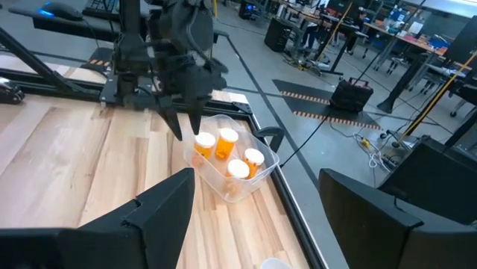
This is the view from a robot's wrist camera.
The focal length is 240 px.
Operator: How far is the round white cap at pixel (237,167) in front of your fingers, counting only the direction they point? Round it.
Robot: 13 inches
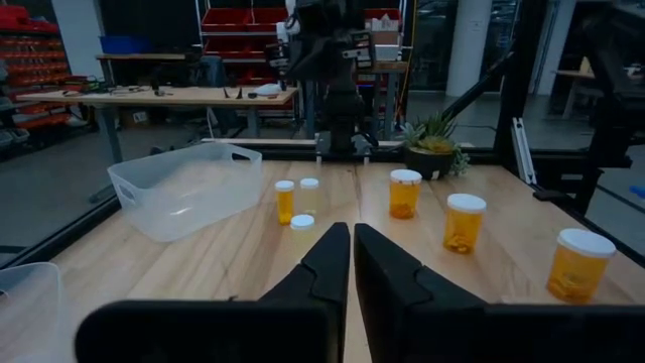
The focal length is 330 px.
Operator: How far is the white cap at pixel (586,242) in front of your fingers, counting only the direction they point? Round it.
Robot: 7 inches
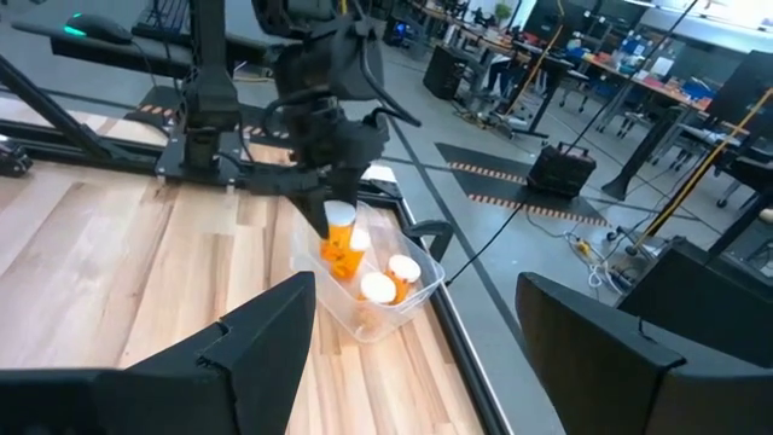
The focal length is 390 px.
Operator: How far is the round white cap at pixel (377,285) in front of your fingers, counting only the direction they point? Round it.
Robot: 13 inches
